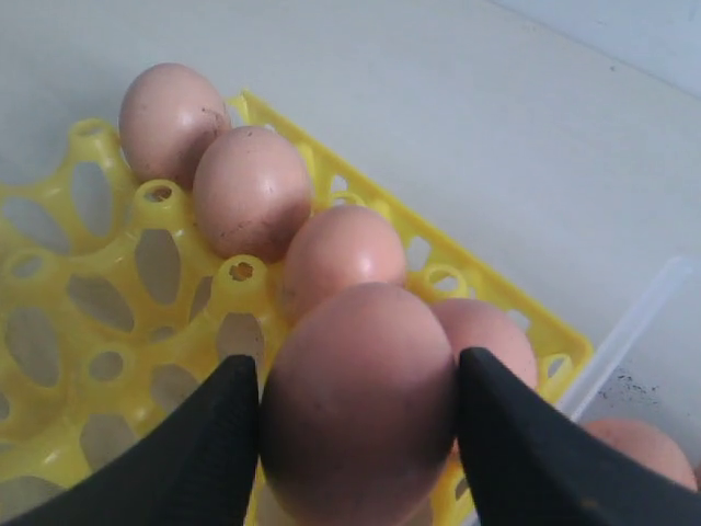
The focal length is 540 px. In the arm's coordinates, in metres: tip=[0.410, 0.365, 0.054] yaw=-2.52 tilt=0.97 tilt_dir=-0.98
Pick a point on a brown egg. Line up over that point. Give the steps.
Brown egg: at (356, 378)
Where the gripper would land: (356, 393)
Offset right in the image ≈ -0.002 m
Offset up in the image ≈ -0.006 m (measured parallel to the ground, though from here the point appears above the landing spot)
Image right, in the arm's axes = (cos(yaw), sin(yaw)) = (cos(-2.52), sin(-2.52)) = (-0.813, -0.582)
Image up, in the arm's axes = (-sin(yaw), cos(yaw)) = (0.582, -0.813)
Move = offset right × image right + offset up × image up = -0.002 × (-0.813, -0.582) + (-0.006) × (0.582, -0.813) = (-0.002, 0.006) m
Goal = tip + move = (0.410, 0.365) + (-0.002, 0.006) = (0.408, 0.371) m
Distance to move = √((-0.002)² + 0.006²) = 0.006 m
Already lined up (within 0.02 m)? 0.006 < 0.02, so yes
